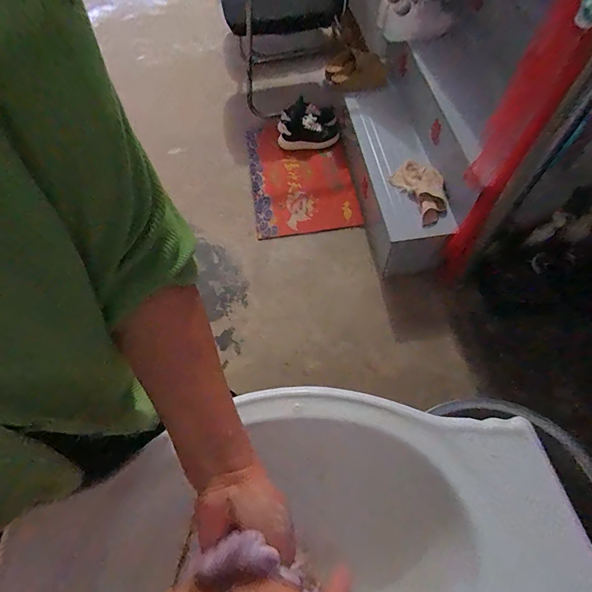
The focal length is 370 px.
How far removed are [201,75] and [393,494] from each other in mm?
2139

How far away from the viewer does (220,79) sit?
188.3cm

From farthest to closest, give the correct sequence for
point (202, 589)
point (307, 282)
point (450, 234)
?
point (307, 282)
point (450, 234)
point (202, 589)

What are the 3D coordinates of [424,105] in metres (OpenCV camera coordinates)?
(0.426, -0.631, 1.226)

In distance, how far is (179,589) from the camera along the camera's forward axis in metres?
0.275

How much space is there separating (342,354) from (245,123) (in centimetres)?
123.0

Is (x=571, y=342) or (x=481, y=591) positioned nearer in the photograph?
(x=481, y=591)

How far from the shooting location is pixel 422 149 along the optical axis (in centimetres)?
128.6

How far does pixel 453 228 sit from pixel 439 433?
908 mm

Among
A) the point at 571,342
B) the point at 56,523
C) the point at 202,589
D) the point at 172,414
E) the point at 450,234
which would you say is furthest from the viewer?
the point at 450,234

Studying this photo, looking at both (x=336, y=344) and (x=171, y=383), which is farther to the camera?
(x=336, y=344)

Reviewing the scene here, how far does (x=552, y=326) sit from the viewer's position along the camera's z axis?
41.18 inches

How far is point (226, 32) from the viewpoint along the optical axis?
184.9 centimetres

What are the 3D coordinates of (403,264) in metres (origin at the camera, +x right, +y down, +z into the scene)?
(0.382, -0.112, 1.310)

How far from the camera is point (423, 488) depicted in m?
0.414

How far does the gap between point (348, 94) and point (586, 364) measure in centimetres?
127.9

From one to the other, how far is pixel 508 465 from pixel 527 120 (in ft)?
2.792

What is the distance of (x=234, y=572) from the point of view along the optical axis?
28.0cm

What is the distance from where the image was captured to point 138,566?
36.2cm

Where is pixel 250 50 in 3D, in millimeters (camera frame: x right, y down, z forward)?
(-219, -1175, 1767)

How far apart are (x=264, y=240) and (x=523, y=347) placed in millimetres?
965

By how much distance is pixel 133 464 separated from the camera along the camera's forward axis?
41.4 cm

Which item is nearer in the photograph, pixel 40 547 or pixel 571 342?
pixel 40 547
